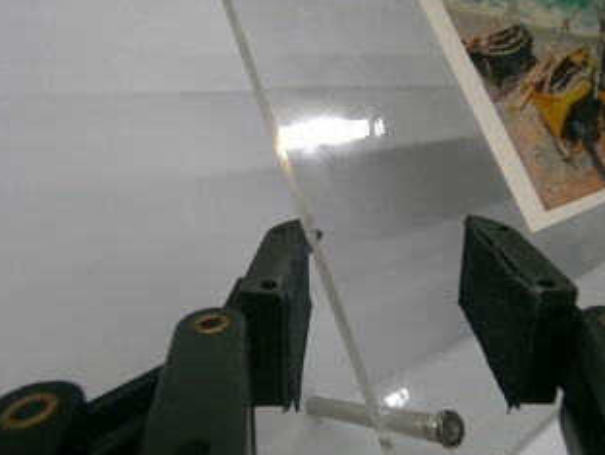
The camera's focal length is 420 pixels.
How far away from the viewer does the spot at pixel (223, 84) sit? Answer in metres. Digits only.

0.259

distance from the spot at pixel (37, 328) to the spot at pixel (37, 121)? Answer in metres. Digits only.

0.105

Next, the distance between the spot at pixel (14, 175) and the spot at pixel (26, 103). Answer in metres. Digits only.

0.047

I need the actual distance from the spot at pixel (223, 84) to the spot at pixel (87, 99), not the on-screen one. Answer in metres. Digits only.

0.074

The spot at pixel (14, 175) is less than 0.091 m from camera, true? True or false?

false

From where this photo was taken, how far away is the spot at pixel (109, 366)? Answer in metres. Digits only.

0.144

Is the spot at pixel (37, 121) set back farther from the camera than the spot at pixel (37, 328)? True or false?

true

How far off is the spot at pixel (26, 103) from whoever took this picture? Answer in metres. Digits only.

0.209

